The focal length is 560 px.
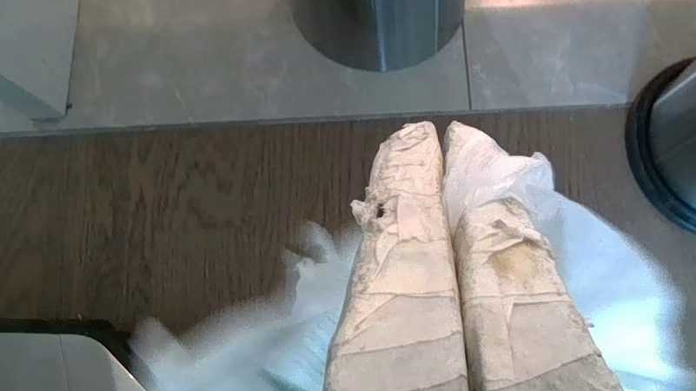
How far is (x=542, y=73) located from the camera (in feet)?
2.318

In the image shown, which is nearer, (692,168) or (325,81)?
(692,168)

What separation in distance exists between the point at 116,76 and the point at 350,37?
321 millimetres

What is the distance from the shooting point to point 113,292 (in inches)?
27.14

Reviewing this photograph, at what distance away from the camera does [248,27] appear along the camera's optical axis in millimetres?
756

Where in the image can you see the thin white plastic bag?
(615, 294)

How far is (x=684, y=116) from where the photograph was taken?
1.884 ft

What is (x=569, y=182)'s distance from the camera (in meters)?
0.672

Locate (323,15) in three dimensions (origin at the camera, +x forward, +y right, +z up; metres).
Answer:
(0.636, -0.028, 0.205)

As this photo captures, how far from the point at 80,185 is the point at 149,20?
0.777 ft

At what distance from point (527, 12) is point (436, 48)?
0.453 ft

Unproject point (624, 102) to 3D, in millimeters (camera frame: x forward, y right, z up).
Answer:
(688, 352, 119)

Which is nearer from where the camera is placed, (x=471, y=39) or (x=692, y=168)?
(x=692, y=168)

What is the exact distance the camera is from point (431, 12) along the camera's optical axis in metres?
0.624

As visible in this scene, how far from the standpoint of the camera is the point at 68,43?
758mm

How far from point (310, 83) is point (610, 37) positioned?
0.400 m

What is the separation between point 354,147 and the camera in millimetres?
704
